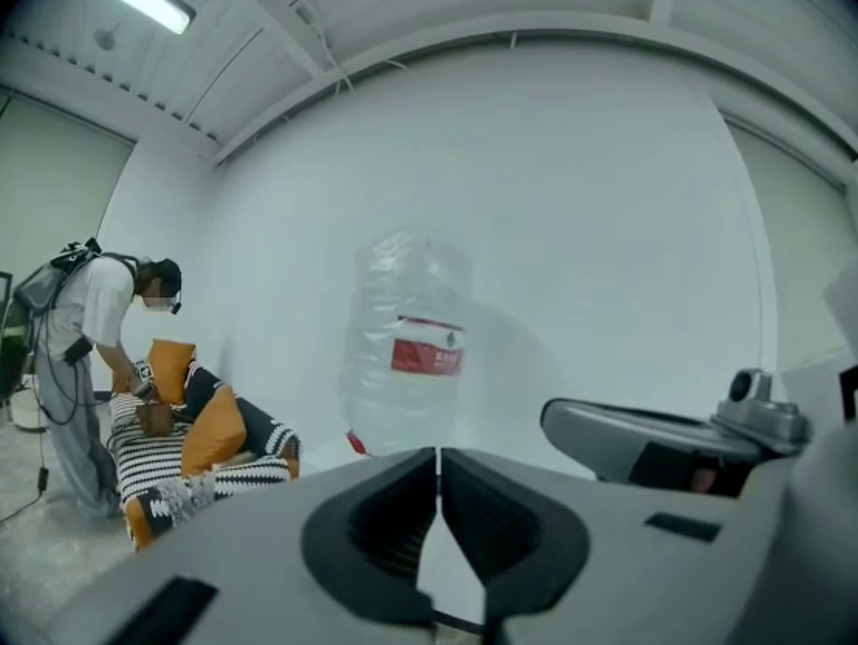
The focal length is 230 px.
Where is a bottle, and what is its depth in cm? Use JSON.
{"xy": [406, 331], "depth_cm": 41.1}
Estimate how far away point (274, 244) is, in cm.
106.3
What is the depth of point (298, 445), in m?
0.851
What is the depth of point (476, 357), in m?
0.648
